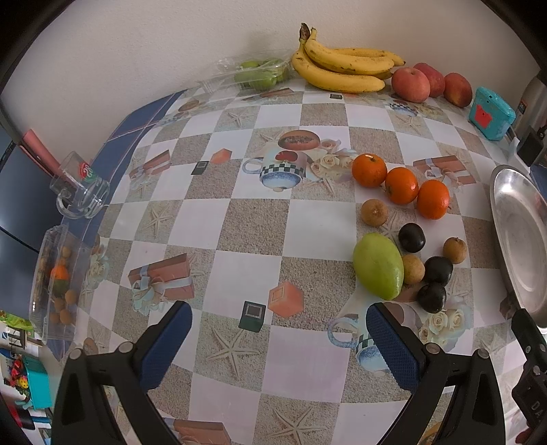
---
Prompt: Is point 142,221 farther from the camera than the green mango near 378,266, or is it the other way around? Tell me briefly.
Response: Point 142,221 sits farther back.

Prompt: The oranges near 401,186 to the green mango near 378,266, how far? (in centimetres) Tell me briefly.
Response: I'd say 8.4 centimeters.

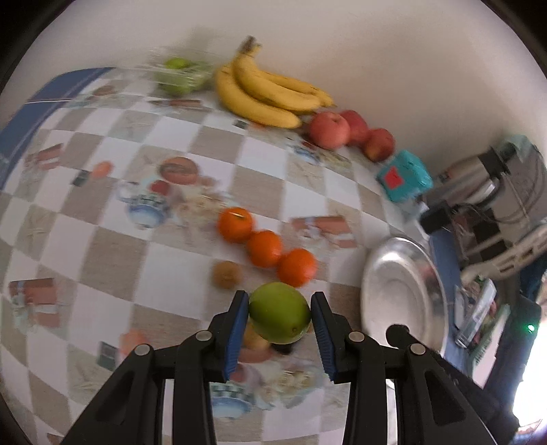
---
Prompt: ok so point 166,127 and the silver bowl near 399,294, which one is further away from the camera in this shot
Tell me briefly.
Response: The silver bowl near 399,294 is further away.

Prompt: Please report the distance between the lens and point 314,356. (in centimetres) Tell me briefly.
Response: The depth is 19.5 centimeters.

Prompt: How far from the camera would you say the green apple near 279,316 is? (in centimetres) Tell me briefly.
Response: Approximately 10.7 centimeters.

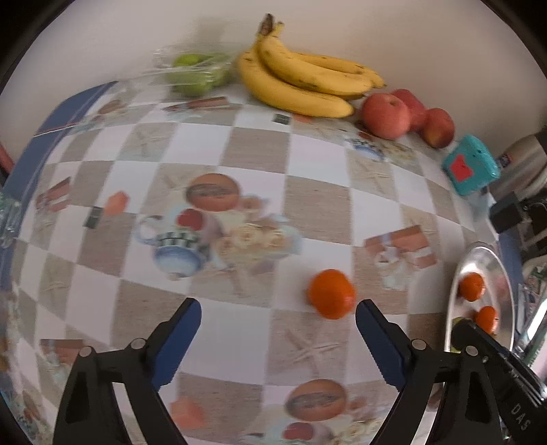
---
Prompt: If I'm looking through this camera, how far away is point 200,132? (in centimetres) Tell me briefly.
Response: Depth: 20.3 centimeters.

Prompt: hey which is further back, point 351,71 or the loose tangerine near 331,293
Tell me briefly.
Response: My answer is point 351,71.

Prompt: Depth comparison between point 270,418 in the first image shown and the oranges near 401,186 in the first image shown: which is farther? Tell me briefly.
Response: The oranges near 401,186 in the first image shown, by depth.

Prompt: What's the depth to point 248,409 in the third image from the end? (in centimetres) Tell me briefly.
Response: That's 13.5 centimeters.

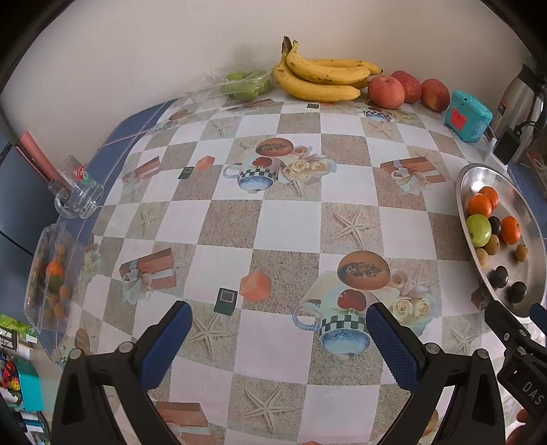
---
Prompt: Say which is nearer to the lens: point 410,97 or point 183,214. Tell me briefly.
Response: Point 183,214 is in front.

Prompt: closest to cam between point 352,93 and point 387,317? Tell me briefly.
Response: Point 387,317 is nearer the lens.

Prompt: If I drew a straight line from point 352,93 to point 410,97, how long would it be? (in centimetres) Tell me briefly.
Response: It's about 14.3 centimeters.

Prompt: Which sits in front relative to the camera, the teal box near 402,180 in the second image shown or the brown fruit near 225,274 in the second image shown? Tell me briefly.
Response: That's the brown fruit.

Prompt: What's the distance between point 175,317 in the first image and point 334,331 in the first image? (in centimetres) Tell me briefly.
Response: Looks like 12.0 centimeters.

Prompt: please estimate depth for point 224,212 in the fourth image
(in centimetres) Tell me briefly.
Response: I'd say 23.8 centimeters.

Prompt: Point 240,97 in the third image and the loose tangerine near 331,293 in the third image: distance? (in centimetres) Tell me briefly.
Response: It's about 27.4 centimeters.

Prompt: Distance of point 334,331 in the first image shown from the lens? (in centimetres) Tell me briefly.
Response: I'd say 15.2 centimeters.

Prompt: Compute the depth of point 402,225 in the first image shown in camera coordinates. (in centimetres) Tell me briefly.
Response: It's roughly 17.9 centimeters from the lens.

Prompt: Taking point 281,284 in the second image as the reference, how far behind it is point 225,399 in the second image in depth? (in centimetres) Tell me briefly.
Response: Approximately 2.6 centimeters.

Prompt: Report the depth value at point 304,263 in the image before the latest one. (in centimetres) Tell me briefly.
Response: I'd estimate 17.0 centimeters.

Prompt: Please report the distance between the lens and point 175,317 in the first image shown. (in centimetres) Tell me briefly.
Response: The depth is 8.7 centimeters.

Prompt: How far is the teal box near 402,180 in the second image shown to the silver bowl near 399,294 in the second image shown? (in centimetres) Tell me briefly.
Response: roughly 20.8 centimeters

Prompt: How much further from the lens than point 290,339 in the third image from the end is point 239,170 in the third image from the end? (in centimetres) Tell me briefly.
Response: Something like 13.8 centimeters.

